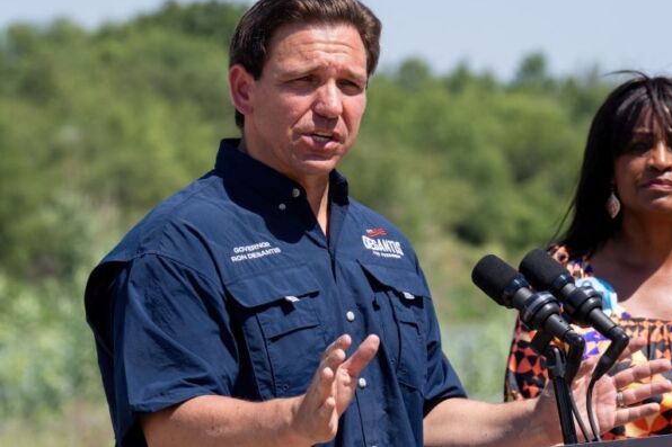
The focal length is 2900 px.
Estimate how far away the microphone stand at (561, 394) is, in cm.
632.4
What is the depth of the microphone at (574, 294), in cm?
633.6
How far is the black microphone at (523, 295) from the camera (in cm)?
632.8
